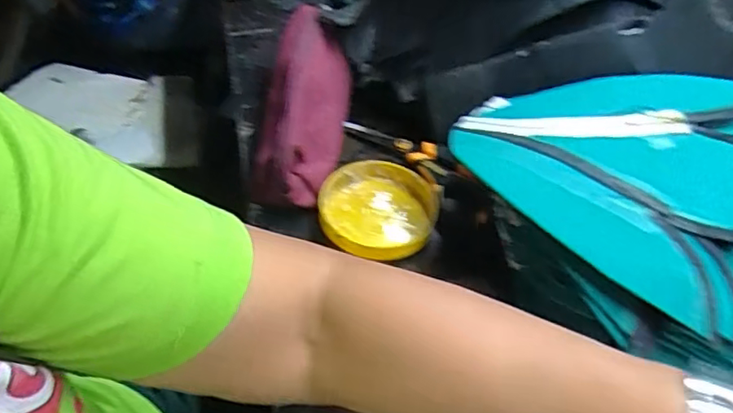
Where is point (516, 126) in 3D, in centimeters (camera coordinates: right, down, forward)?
(11.4, -6.0, 43.6)

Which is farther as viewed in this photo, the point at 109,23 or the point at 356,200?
the point at 109,23

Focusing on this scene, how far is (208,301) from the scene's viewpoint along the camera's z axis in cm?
24.8

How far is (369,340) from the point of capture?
0.925ft

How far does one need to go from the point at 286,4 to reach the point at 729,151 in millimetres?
549

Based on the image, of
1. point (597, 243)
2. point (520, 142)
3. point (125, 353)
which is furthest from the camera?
point (520, 142)

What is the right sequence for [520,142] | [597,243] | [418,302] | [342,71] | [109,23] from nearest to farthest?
[418,302], [597,243], [520,142], [342,71], [109,23]

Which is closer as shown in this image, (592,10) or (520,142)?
(520,142)

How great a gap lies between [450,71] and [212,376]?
0.33 m

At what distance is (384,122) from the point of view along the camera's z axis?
55.6 cm

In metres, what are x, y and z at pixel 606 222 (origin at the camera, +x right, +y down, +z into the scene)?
(0.148, 0.010, 0.355)

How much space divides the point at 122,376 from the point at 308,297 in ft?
0.30

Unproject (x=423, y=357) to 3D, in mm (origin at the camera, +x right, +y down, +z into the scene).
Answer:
(27, 72, 275)

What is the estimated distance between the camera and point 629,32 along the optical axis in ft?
1.51

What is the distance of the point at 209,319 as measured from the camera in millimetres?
251

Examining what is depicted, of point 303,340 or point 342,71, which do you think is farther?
point 342,71

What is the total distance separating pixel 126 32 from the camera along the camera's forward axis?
3.455 feet

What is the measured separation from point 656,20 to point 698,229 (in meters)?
0.20

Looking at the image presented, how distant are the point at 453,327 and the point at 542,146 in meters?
0.19

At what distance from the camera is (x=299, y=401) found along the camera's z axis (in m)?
0.31

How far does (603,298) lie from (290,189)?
254mm

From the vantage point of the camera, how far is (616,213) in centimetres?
35.9

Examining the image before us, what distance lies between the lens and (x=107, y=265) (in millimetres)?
222
